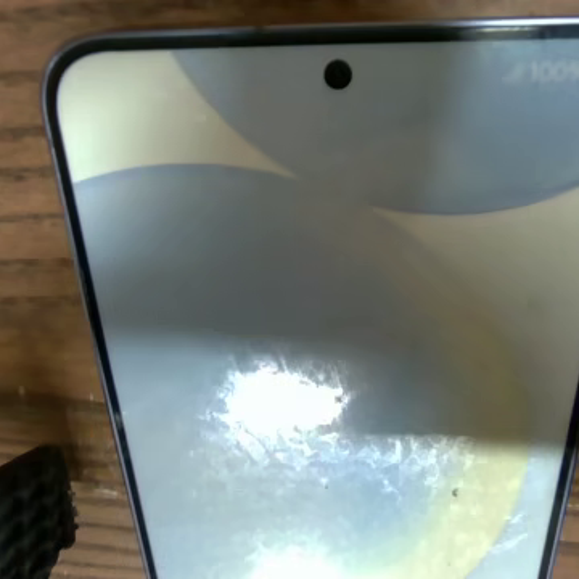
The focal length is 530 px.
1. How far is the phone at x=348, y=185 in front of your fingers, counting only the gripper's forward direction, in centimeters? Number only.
0.5
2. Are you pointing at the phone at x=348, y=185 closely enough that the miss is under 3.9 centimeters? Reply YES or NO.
NO.
